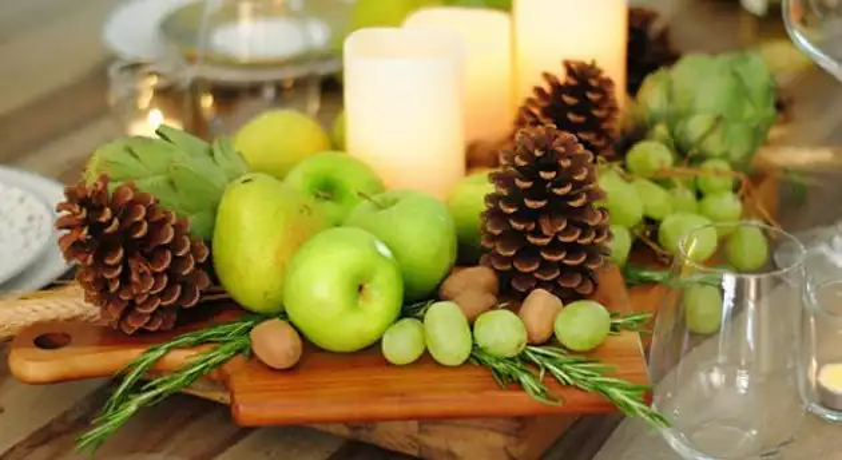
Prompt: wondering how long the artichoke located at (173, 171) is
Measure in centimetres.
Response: Best guess, 10 cm.

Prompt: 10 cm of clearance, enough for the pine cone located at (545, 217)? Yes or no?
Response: yes

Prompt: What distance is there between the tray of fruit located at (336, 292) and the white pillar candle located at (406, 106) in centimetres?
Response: Around 23 cm, point to point.

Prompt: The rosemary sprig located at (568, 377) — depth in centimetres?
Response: 130 cm from the camera.

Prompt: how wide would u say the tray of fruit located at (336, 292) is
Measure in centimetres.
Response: It measures about 17 cm.

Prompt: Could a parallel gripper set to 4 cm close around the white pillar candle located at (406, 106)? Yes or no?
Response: no

